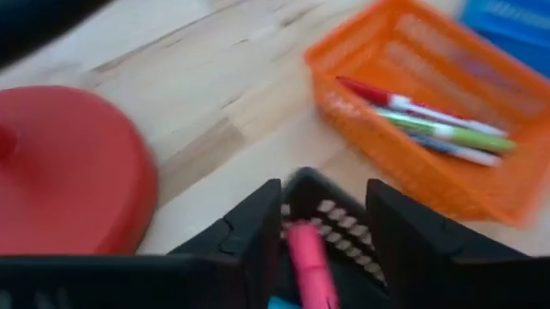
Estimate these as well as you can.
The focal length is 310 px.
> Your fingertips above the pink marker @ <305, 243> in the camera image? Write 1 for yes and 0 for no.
1
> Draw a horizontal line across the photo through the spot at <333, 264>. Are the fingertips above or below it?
above
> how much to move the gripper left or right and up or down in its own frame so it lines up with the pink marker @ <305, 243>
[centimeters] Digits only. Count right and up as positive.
(-1, -5)
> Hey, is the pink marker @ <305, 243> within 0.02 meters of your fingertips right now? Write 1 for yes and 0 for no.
0
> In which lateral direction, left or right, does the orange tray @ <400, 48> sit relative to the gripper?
right
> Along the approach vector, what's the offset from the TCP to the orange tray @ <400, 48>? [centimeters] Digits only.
17
